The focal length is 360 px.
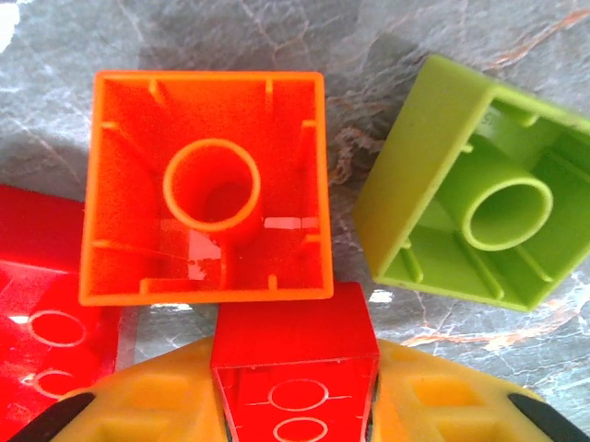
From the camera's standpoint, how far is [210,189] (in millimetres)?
67

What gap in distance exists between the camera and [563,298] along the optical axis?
99mm

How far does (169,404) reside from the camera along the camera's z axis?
6.8 centimetres

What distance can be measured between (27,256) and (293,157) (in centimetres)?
4.6

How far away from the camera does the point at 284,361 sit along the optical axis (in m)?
0.067

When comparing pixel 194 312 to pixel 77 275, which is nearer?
pixel 77 275

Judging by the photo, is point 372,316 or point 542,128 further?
point 372,316

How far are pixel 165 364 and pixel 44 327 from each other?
0.024 m

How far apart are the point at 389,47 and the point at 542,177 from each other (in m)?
0.036

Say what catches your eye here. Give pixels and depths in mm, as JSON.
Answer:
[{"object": "orange lego", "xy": [207, 184], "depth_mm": 64}, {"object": "red lego", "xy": [295, 368], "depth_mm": 70}, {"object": "lime lego", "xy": [470, 212], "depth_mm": 52}]

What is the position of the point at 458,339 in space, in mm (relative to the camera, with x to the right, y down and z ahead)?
(47, 36, 106)

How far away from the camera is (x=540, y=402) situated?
6.1cm

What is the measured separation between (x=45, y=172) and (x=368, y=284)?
73mm

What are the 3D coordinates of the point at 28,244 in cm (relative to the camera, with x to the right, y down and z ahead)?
(-4.4, 0.4, 5.8)

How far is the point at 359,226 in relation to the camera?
0.066m

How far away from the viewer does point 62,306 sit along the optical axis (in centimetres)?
5.8

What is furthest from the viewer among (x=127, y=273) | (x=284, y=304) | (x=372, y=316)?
(x=372, y=316)

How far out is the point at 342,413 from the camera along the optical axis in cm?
8.1
